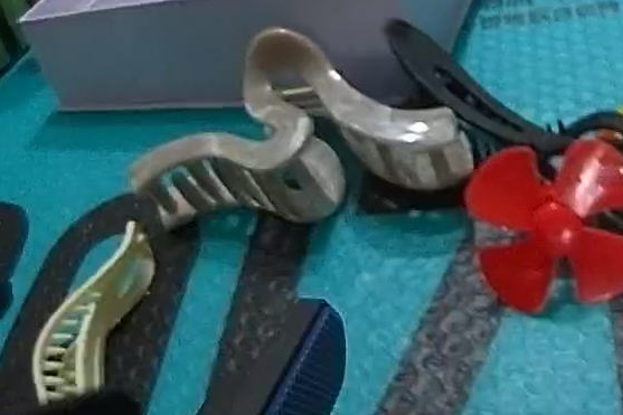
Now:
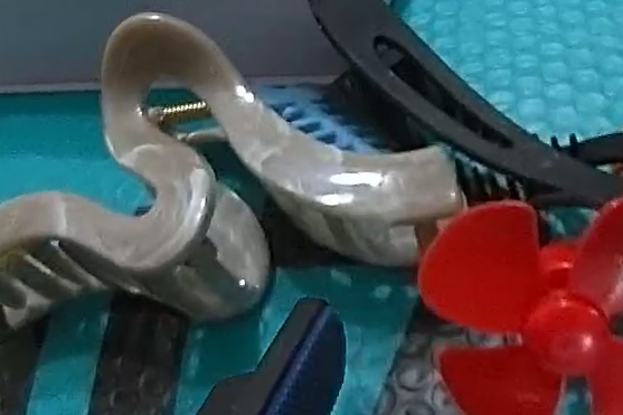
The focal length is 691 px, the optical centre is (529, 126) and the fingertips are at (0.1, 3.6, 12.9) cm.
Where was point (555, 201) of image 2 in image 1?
[546, 155]
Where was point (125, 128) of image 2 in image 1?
[259, 95]
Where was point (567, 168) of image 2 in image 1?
[556, 142]
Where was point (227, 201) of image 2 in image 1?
[321, 148]
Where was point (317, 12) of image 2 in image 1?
[394, 48]
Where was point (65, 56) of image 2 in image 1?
[185, 84]
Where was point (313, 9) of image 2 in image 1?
[391, 46]
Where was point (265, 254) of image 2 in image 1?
[343, 182]
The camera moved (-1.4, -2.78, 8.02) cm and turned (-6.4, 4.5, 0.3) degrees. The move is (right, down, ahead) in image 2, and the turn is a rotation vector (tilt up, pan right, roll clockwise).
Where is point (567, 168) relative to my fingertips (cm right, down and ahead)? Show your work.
Same point in image 1: (556, 142)
Lens distortion: small
With the camera's turn undone = (556, 142) rotated by (6.4, -4.5, -0.3) degrees = (502, 65)
Parallax in y = 65 - 168 = -103 px
Pixels from centre = 65 - 126 = -61 px
Depth = (focal length × move down - pixels from centre × move ahead) / parallax = (691 × (-2.78) - (-61) × 8.02) / (-103) = (-1920.98 - (-489.22)) / (-103) = -1431.76 / (-103) = 13.9 cm
Right of the camera = (x - centre x) × depth / focal length = (567 - 529) × 13.9 / 691 = 0.8 cm
Down from the camera = (y - centre y) × depth / focal length = (168 - 126) × 13.9 / 691 = 0.8 cm
From the fingertips = (right, down, depth) - fingertips = (0.8, 0.8, 13.9) - (0.1, 3.6, 12.9) = (0.7, -2.8, 1.0) cm
Would closing now pinch that exact spot? no
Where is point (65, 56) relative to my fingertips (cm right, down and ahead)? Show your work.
Same point in image 1: (185, 84)
Lens distortion: too large to triangulate
Depth by eye ≈ 19.1 cm
Right of the camera ≈ -15.4 cm
Down from the camera ≈ -2.3 cm
From the fingertips = (right, down, depth) - fingertips = (-15.4, -2.3, 19.1) - (0.1, 3.6, 12.9) = (-15.5, -5.9, 6.2) cm
Would closing now pinch that exact spot? no
